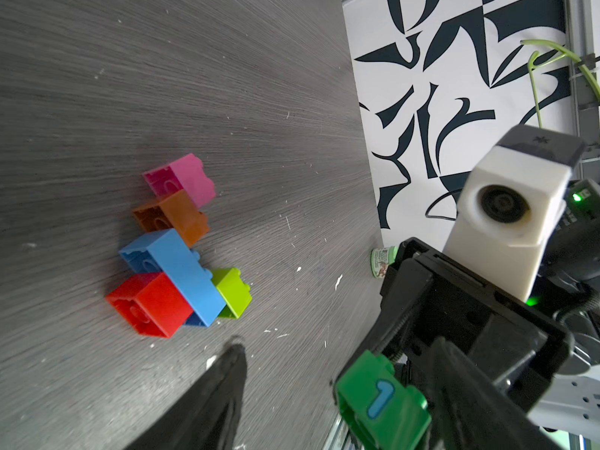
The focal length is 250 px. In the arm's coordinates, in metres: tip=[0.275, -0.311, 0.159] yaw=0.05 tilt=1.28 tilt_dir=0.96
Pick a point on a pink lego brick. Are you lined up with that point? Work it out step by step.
Pink lego brick: at (177, 176)
Spot straight below the gripper: (127, 346)
Gap right in the picture ≈ -0.014 m, ignoring height (the point only appears right of the landing spot because of the viewpoint)
Gap up in the picture ≈ 0.095 m
Picture right, in the arm's axes = (cos(yaw), sin(yaw)) = (cos(0.05), sin(0.05)) = (0.999, 0.050)
Picture up, in the arm's axes = (-sin(yaw), cos(yaw)) = (-0.050, 0.999)
Move = gap right × picture right + gap up × picture up = -0.014 × (0.999, 0.050) + 0.095 × (-0.050, 0.999) = (-0.019, 0.094) m
Target = tip + move = (0.275, -0.311) + (-0.019, 0.094) = (0.256, -0.217) m
Length of the move = √((-0.019)² + 0.094²) = 0.096 m
Lined up (within 0.02 m)? 0.096 ≥ 0.02, so no
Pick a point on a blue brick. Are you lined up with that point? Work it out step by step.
Blue brick: at (157, 251)
Spot straight below the gripper: (127, 346)
Gap right in the picture ≈ -0.015 m, ignoring height (the point only appears right of the landing spot because of the viewpoint)
Gap up in the picture ≈ 0.048 m
Picture right, in the arm's axes = (cos(yaw), sin(yaw)) = (cos(0.05), sin(0.05)) = (0.999, 0.050)
Picture up, in the arm's axes = (-sin(yaw), cos(yaw)) = (-0.050, 0.999)
Move = gap right × picture right + gap up × picture up = -0.015 × (0.999, 0.050) + 0.048 × (-0.050, 0.999) = (-0.017, 0.047) m
Target = tip + move = (0.275, -0.311) + (-0.017, 0.047) = (0.258, -0.264) m
Length of the move = √((-0.017)² + 0.047²) = 0.050 m
Lined up (within 0.02 m)? 0.050 ≥ 0.02, so no
